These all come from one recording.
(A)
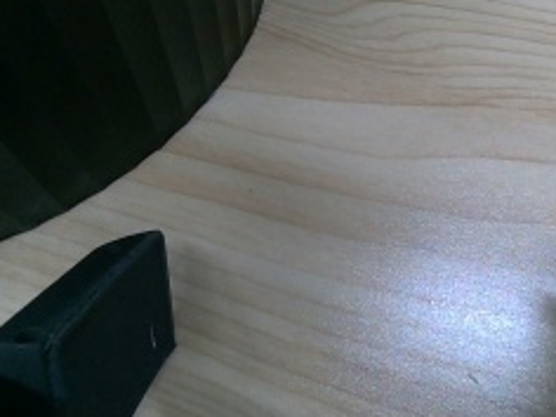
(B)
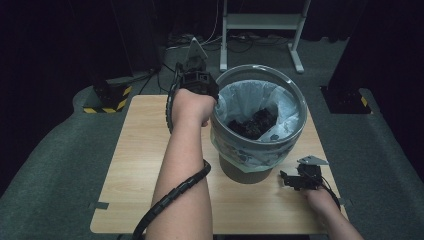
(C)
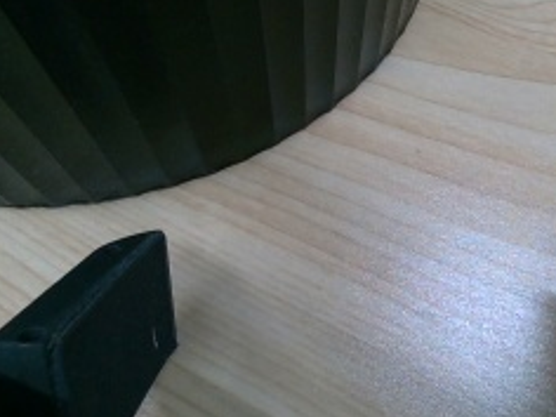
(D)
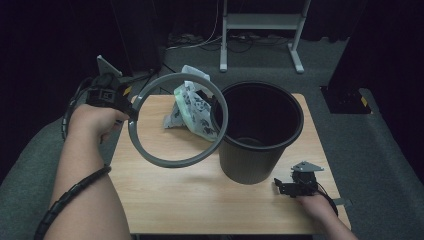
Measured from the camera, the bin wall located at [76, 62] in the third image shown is 8.4 cm away.
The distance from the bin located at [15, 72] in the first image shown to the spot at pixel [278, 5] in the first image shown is 8.1 cm.
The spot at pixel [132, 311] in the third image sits 7.6 cm from the camera.
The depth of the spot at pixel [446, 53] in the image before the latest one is 13.4 cm.
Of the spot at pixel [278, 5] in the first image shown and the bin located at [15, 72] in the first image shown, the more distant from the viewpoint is the spot at pixel [278, 5] in the first image shown.
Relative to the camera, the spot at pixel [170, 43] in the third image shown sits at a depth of 8.6 cm.
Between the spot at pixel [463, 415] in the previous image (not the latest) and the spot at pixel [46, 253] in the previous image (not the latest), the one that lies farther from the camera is the spot at pixel [46, 253] in the previous image (not the latest).
